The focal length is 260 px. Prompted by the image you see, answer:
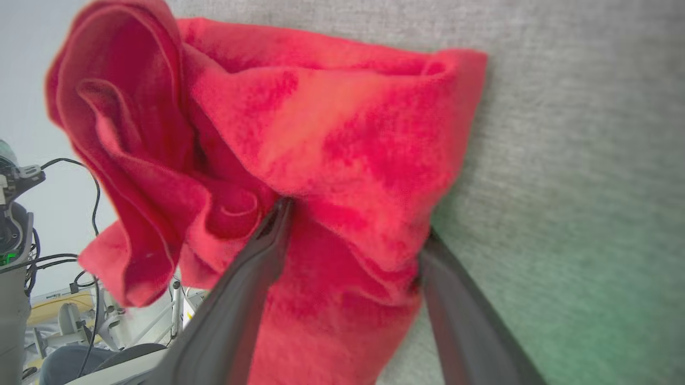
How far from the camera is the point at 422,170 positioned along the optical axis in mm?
69

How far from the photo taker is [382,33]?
74 millimetres

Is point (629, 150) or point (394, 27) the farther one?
point (394, 27)

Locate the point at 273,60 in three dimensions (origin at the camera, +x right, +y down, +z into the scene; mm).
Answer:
(-24, -45, 93)

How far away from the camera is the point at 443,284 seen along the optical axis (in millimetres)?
70

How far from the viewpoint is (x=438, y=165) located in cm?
6.7

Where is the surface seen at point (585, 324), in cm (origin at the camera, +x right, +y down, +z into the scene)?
(6.0, 3.4, 6.1)

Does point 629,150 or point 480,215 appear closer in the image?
point 629,150

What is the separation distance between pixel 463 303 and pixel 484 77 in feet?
0.18

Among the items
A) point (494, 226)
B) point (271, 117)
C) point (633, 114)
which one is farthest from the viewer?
point (271, 117)

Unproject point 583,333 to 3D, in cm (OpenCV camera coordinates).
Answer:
(6.0, 3.6, 6.1)

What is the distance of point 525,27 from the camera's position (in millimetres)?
56

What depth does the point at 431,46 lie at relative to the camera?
0.07 metres

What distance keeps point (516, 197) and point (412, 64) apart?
43 mm

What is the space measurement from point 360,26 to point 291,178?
51mm

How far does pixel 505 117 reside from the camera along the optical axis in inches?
2.42

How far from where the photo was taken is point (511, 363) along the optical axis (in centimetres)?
5.2

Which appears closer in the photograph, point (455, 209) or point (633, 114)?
point (633, 114)

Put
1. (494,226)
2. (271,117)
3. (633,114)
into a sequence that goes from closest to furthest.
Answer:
(633,114) < (494,226) < (271,117)

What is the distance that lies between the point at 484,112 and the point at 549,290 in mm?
48

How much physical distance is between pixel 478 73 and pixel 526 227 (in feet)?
0.13

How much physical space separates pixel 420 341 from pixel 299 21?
12.3cm

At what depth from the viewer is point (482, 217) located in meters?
0.07
